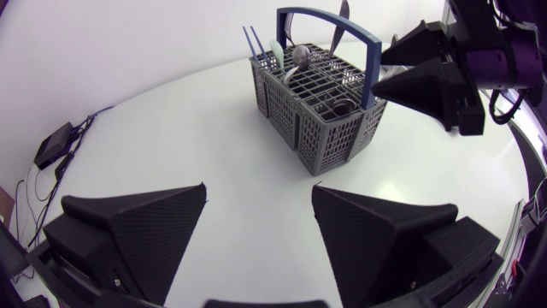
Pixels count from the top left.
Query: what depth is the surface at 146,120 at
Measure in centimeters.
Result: About 44.0cm.
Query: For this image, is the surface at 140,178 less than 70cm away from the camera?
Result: Yes.
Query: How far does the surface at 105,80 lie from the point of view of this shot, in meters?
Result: About 0.456m.
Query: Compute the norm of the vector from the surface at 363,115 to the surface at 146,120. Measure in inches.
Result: About 19.3in.
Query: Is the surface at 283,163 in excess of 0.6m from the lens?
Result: No.
